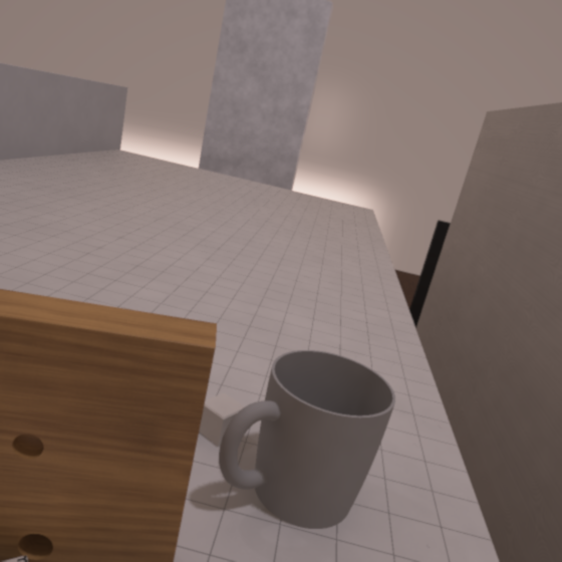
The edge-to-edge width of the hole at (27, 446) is 1.2cm.
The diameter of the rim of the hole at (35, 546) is 1.4cm.
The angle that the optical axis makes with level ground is 18 deg.
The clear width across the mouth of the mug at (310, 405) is 7.0cm.
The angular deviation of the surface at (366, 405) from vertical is 2 deg.
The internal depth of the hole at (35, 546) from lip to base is 1.1cm.
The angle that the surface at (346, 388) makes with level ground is 88 deg.
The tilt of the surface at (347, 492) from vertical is 6 deg.
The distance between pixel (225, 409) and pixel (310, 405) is 9.8cm.
